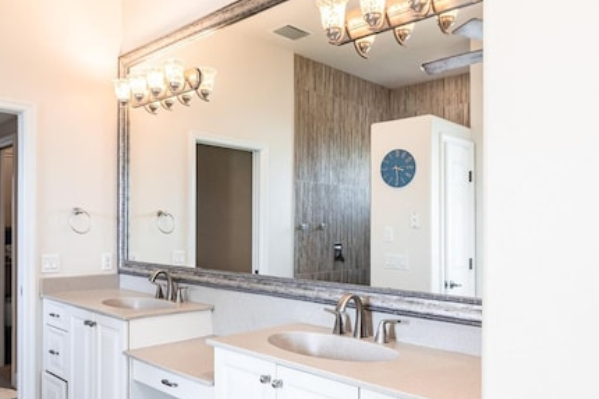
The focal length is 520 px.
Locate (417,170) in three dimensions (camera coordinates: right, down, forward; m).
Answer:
(0.47, -0.11, 2.06)

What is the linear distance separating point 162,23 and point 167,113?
0.59 meters

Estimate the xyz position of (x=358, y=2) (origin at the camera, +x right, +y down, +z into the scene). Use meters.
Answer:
(0.26, -0.85, 2.25)

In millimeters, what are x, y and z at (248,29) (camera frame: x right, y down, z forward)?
(-267, -894, 2782)

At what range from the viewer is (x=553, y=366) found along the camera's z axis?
26.4 inches

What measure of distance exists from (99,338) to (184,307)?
46 cm

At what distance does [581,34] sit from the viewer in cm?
66

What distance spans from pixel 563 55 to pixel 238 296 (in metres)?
2.29

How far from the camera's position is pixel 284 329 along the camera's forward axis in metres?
2.24

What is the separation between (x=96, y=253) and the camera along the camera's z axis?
353 centimetres

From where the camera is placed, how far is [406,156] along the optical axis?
2.09m

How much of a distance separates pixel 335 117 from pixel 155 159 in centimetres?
152

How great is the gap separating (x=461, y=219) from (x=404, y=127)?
0.47 metres

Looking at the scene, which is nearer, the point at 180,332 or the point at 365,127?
the point at 365,127

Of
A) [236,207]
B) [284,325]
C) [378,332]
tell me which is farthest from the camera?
[236,207]

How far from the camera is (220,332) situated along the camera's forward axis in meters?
2.86

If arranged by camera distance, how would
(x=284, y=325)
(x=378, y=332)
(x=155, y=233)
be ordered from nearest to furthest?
1. (x=378, y=332)
2. (x=284, y=325)
3. (x=155, y=233)

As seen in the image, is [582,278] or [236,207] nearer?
[582,278]

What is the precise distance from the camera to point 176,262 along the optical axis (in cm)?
321

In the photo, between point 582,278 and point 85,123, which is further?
point 85,123

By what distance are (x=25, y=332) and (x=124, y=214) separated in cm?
94

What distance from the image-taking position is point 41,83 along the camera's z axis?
333 centimetres

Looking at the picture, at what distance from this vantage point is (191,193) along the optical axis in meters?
3.15
